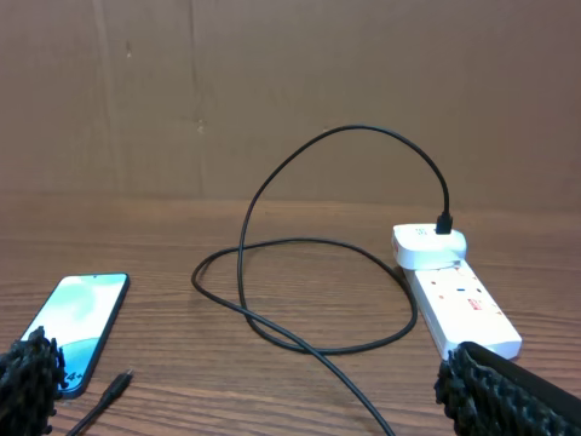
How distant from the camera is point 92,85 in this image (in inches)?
22.66

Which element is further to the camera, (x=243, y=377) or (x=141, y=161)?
(x=141, y=161)

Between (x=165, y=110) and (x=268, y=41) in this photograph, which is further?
(x=165, y=110)

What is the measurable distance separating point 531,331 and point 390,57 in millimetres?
372

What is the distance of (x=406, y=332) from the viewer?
364 mm

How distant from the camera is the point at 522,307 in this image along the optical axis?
0.402m

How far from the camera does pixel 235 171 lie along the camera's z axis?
24.54 inches

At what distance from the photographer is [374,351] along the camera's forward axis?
1.129 ft

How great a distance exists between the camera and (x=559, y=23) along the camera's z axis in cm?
51.4

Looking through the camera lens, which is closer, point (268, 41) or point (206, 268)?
point (206, 268)

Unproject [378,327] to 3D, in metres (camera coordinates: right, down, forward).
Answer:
(0.080, 0.102, 0.371)

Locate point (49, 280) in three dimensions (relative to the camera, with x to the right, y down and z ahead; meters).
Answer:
(-0.275, 0.071, 0.425)

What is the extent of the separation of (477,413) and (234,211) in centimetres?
52.3

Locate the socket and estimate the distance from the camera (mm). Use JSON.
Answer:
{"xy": [465, 302], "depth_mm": 365}

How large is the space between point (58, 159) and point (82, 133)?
0.069 metres

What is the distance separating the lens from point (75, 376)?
0.296 meters

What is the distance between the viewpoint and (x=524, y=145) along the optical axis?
0.583m

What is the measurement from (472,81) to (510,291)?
11.40 inches
